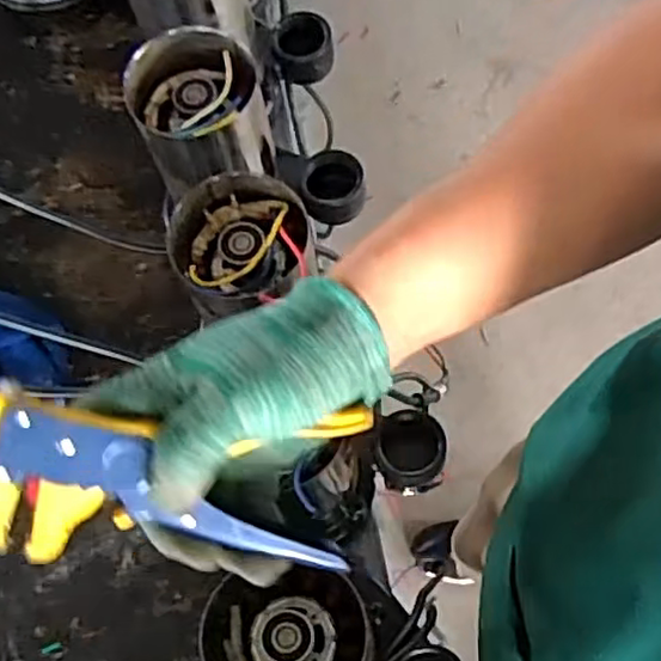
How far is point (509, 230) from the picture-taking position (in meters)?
0.37

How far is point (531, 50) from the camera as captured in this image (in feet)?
5.84

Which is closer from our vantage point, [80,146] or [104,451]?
[104,451]

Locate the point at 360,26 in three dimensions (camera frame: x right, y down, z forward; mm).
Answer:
(69, -632, 1772)

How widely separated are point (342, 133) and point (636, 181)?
131.6 cm

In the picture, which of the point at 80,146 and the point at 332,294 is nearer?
the point at 332,294

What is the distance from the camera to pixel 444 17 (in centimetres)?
178.7

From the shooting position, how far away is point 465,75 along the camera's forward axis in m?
1.76

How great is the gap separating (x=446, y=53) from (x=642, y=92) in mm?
1476

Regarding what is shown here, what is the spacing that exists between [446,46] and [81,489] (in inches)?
63.81

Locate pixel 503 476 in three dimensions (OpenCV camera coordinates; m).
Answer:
(0.144, 0.122, 0.624)

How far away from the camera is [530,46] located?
178.4 centimetres

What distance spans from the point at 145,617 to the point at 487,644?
0.878 feet

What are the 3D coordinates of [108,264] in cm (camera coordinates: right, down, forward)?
(-19.3, -5.3, 70.8)

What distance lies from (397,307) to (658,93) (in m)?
0.16

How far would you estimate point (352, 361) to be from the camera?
0.34m

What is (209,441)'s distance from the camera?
31.3 cm

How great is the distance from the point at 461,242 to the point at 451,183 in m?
0.03

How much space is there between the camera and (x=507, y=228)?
14.39 inches

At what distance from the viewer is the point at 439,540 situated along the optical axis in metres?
1.31
